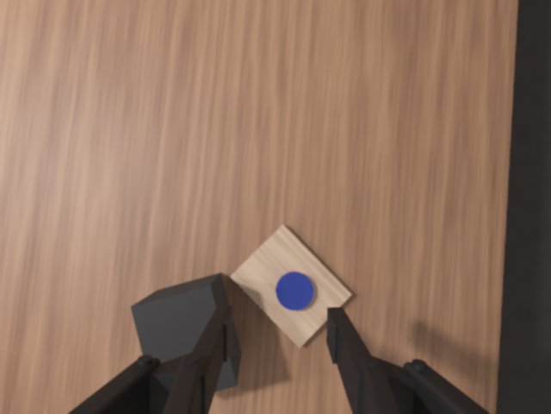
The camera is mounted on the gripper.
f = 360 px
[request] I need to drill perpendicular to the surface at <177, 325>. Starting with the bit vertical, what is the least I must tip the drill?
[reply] 0 degrees.
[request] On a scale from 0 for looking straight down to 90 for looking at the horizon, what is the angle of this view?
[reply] 4 degrees.
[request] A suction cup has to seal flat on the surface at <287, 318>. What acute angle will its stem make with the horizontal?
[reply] 90 degrees.
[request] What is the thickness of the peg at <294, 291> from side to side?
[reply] 3 centimetres.
